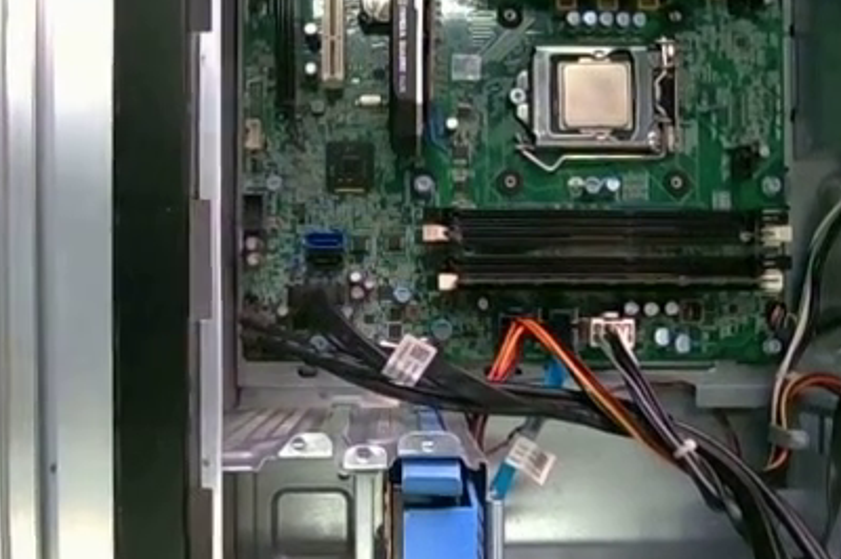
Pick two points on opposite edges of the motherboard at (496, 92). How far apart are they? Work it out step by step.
Real size ≈ 24.4 cm
Opposite edges: (241, 91), (783, 95)
Size in pixels = √((783 - 241)² + (95 - 91)²) = 542 px
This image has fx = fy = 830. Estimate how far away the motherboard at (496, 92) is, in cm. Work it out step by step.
Distance = focal length · real size / size in pixels = 830 · 24.4 / 542 = 37.4 cm
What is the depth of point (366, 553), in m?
0.233
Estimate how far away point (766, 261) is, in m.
0.359
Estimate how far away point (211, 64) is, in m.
0.219
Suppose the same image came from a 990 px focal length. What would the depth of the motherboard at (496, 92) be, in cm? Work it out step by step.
Distance = focal length · real size / size in pixels = 990 · 24.4 / 542 = 44.6 cm
